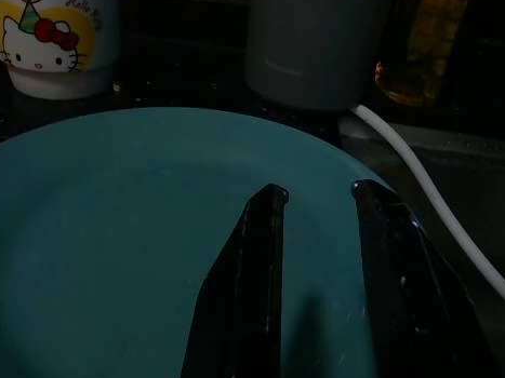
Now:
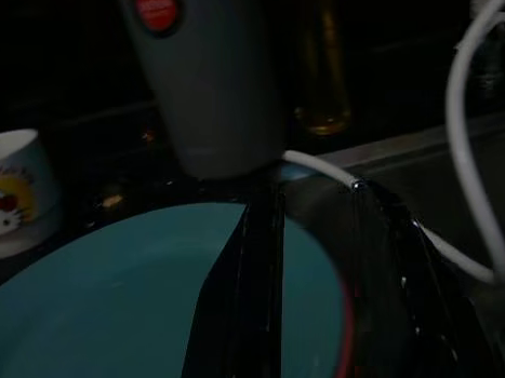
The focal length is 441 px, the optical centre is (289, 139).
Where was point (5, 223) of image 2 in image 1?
[58, 61]
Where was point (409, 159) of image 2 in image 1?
[477, 163]
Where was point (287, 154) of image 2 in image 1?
[359, 109]
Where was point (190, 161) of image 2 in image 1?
[263, 75]
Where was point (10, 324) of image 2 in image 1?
[47, 172]
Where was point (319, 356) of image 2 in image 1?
hidden
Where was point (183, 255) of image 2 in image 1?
[246, 171]
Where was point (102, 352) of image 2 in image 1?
[144, 242]
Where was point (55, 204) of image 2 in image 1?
[110, 63]
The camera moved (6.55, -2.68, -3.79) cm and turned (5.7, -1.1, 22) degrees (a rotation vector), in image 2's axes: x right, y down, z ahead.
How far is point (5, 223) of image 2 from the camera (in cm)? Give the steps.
In image 1: (58, 61)
Lens distortion: small
With the camera's turn undone = (58, 61) rotated by (-5.7, 1.1, -22) degrees = (65, 194)
Shift in x = 65 - 5 = 60 px
Pixels from centre = 65 - 289 = -224 px
Depth = (focal length * move right - pixels from centre * move ahead) / shift = (441 * 6.55 - (-224) * (-3.79)) / 60 = (2888.55 - 848.96) / 60 = 2039.59 / 60 = 34.0 cm
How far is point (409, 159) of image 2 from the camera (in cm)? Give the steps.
In image 1: (477, 163)
Lens distortion: small
With the camera's turn undone = (477, 163) rotated by (-5.7, 1.1, -22) degrees = (491, 132)
Shift in x = 491 - 409 = 82 px
Pixels from centre = 491 - 289 = 202 px
Depth = (focal length * move right - pixels from centre * move ahead) / shift = (441 * 6.55 - 202 * (-3.79)) / 82 = (2888.55 - (-765.58)) / 82 = 3654.13 / 82 = 44.6 cm
